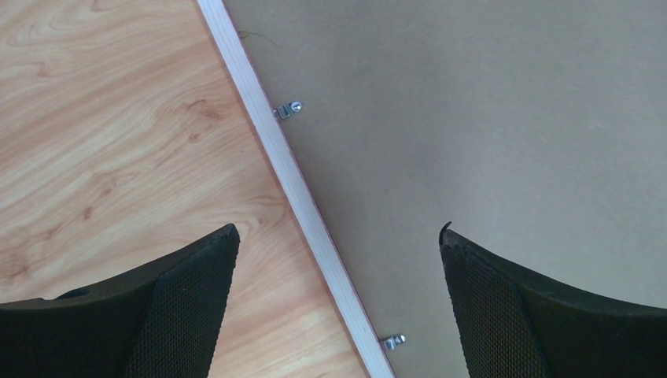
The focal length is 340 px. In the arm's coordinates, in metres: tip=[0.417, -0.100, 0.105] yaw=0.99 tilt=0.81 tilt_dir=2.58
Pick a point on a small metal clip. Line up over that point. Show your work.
Small metal clip: pixel (285, 110)
Spot straight below the gripper: (341, 212)
Gap right in the picture ≈ -0.038 m
Gap up in the picture ≈ 0.066 m
Picture right, in the arm's axes = (cos(yaw), sin(yaw)) = (cos(0.99), sin(0.99)) = (0.549, 0.836)
Picture up, in the arm's axes = (-sin(yaw), cos(yaw)) = (-0.836, 0.549)
Move = gap right × picture right + gap up × picture up = -0.038 × (0.549, 0.836) + 0.066 × (-0.836, 0.549) = (-0.076, 0.004) m
Target = tip + move = (0.417, -0.100) + (-0.076, 0.004) = (0.341, -0.096) m
Distance to move = √((-0.076)² + 0.004²) = 0.076 m
Lined up before the move (within 0.02 m)? 0.076 ≥ 0.02, so no
